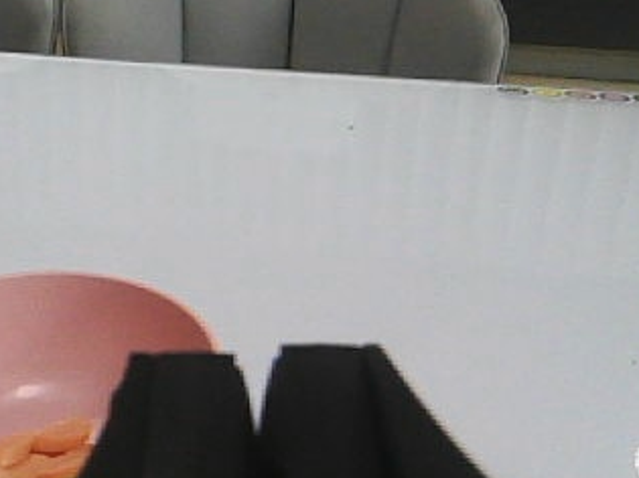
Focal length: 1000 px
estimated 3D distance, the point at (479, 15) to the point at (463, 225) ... 465 millimetres
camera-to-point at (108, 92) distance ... 801 millimetres
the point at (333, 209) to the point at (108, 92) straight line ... 269 millimetres
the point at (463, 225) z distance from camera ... 624 millimetres
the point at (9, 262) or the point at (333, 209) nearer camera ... The point at (9, 262)
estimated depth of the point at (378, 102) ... 816 millimetres
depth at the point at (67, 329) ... 407 millimetres
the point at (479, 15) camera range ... 1026 millimetres
